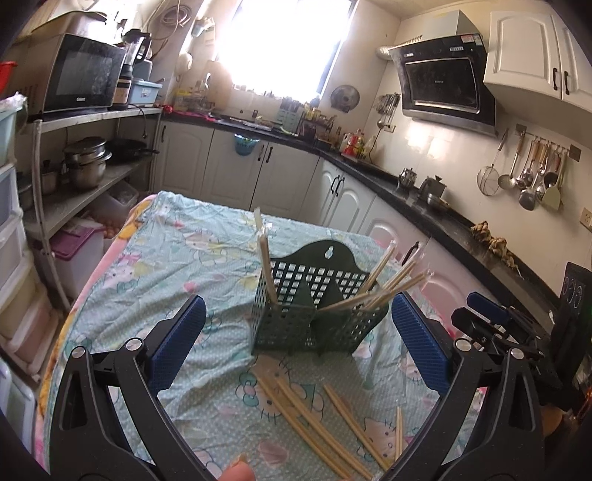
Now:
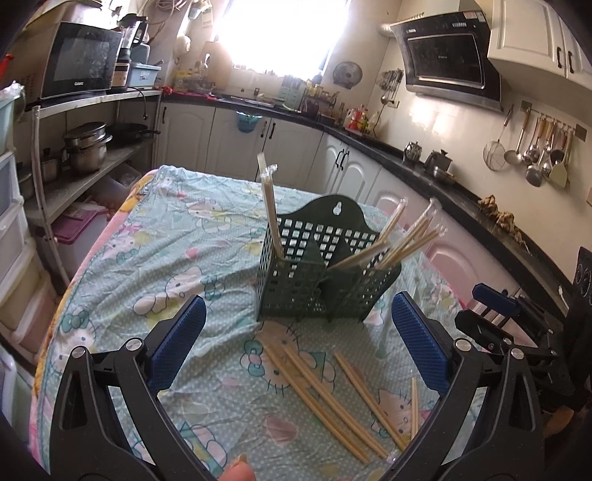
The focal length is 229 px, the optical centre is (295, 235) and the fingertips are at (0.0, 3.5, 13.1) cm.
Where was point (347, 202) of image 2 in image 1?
[339, 246]
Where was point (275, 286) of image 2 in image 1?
[269, 325]
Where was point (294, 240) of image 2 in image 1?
[287, 281]
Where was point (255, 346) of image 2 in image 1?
[249, 379]
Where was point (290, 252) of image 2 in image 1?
[283, 291]
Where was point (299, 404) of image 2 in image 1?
[289, 431]
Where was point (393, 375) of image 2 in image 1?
[379, 404]
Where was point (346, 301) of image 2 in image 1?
[335, 337]
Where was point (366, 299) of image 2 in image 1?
[354, 335]
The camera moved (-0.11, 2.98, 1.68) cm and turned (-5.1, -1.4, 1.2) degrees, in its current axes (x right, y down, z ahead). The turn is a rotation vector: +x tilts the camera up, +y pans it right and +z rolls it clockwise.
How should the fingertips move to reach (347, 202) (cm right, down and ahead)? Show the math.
Match in image 1: (339, 246)
Lens distortion: small
Corrected for the turn = (339, 246) rotated by (5.1, 1.4, -1.2) degrees = (345, 225)
Disparity in y = 225 − 202 = 23 px
Pixels from centre = 225 − 235 = -10 px
Depth = (focal length × move down − pixels from centre × move ahead) ÷ disparity = (229 × 2.98 − (-10) × 1.68) ÷ 23 = (682.42 − (-16.8)) ÷ 23 = 699.22 ÷ 23 = 30.4 cm
Right of the camera ≈ 7.1 cm
Down from the camera ≈ -4.6 cm
From the fingertips = (right, down, depth) − fingertips = (7.1, -4.6, 30.4) − (0.0, 3.5, 13.1) = (7.1, -8.1, 17.3) cm
Would closing now pinch that exact spot? no
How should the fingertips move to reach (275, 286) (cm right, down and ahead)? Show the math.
Match in image 1: (269, 325)
Lens distortion: too large to triangulate
Estimated depth ≈ 25.8 cm
Right of the camera = (x − centre x) × depth ÷ focal length = (275 − 295) × 25.8 ÷ 229 = -2.3 cm
Down from the camera = (y − centre y) × depth ÷ focal length = (286 − 235) × 25.8 ÷ 229 = 5.7 cm
From the fingertips = (right, down, depth) − fingertips = (-2.3, 5.7, 25.8) − (0.0, 3.5, 13.1) = (-2.3, 2.2, 12.7) cm
Would closing now pinch that exact spot? no
